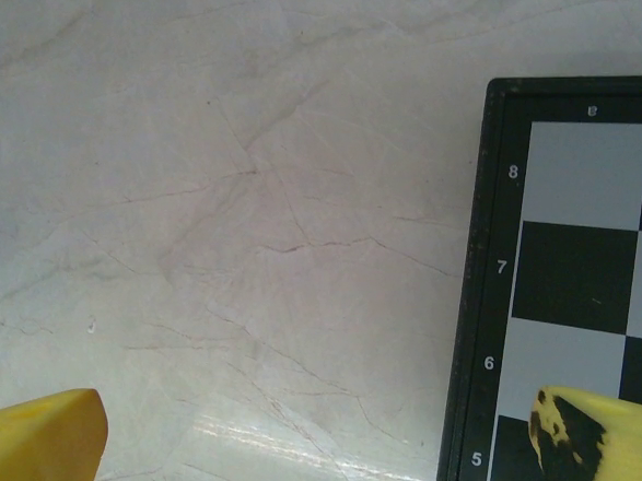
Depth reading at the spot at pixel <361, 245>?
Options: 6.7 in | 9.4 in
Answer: 9.4 in
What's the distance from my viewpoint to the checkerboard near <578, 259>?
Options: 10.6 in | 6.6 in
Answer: 6.6 in
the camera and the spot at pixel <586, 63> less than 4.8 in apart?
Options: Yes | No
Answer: No
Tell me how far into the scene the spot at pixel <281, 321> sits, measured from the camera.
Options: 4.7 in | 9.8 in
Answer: 9.8 in
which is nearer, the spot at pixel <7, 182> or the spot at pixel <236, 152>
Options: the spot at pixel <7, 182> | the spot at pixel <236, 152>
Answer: the spot at pixel <236, 152>
